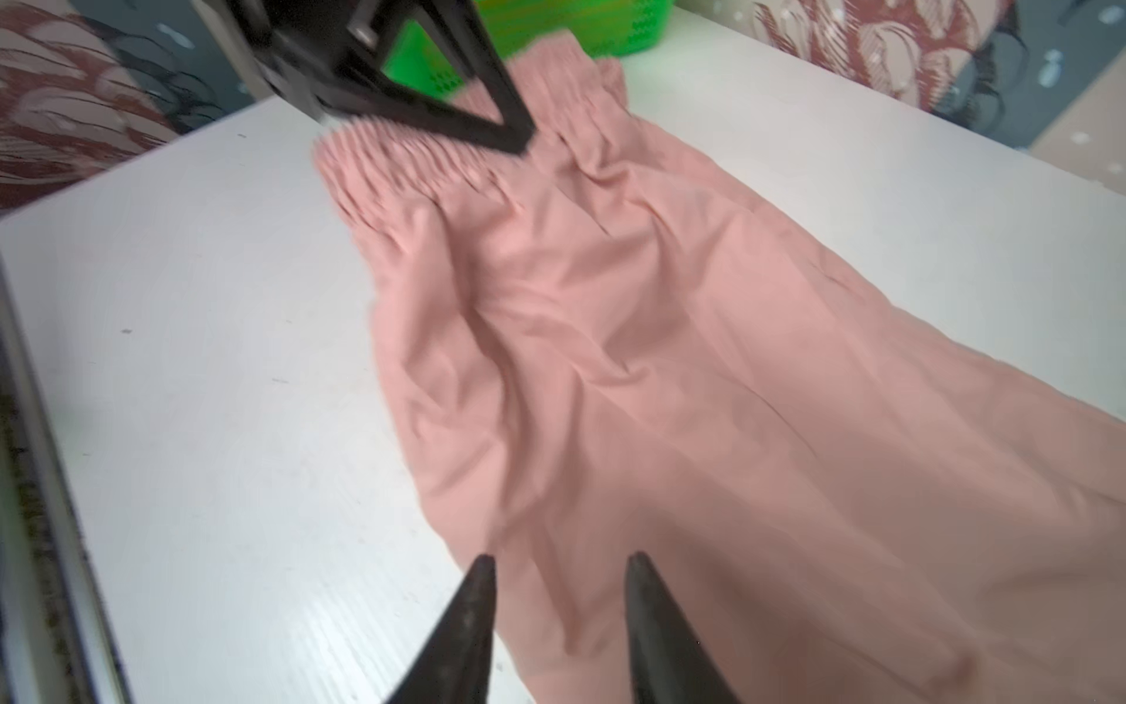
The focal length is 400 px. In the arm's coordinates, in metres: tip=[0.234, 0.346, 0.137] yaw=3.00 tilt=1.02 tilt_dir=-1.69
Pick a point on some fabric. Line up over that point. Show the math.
Fabric: at (654, 382)
Spot straight below the gripper: (562, 585)
Offset right in the image ≈ 0.046 m
Offset up in the image ≈ 0.081 m
Image right, in the arm's axes = (cos(yaw), sin(yaw)) = (cos(3.00), sin(3.00)) = (-0.990, 0.141)
Image up, in the arm's axes = (-sin(yaw), cos(yaw)) = (-0.141, -0.990)
Move = offset right × image right + offset up × image up = 0.046 × (-0.990, 0.141) + 0.081 × (-0.141, -0.990) = (-0.057, -0.074) m
Goal = tip + move = (0.234, 0.346) + (-0.057, -0.074) = (0.177, 0.272) m
Distance to move = √((-0.057)² + (-0.074)²) = 0.093 m
Lined up already (within 0.02 m)? 0.093 ≥ 0.02, so no
